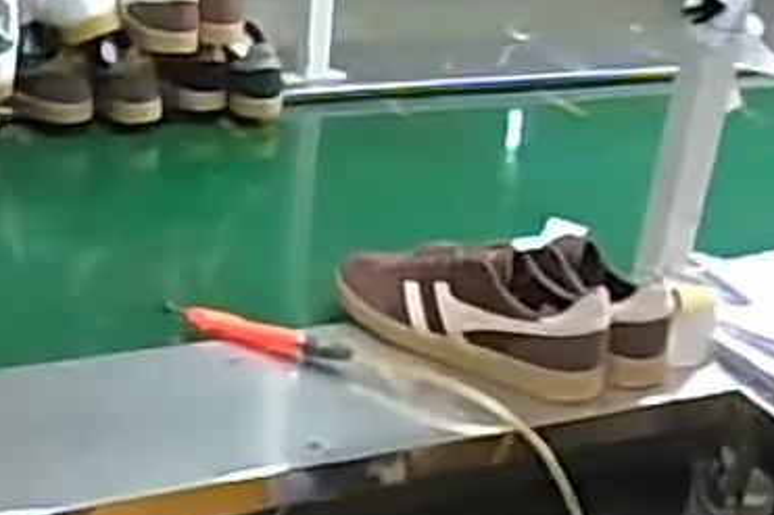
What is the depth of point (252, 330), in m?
1.30
